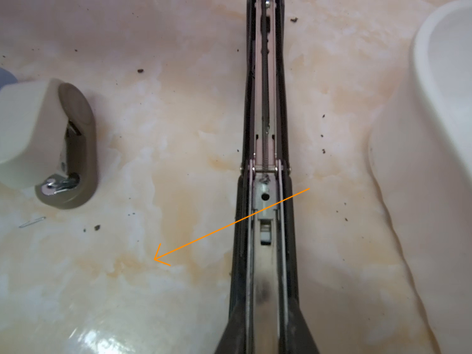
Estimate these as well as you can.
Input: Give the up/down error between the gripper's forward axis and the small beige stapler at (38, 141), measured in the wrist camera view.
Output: 6.3 centimeters up.
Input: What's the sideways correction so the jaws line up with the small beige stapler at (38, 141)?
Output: 10.0 centimeters to the left.
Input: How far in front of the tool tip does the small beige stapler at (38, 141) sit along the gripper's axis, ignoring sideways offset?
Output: About 3.3 centimeters.
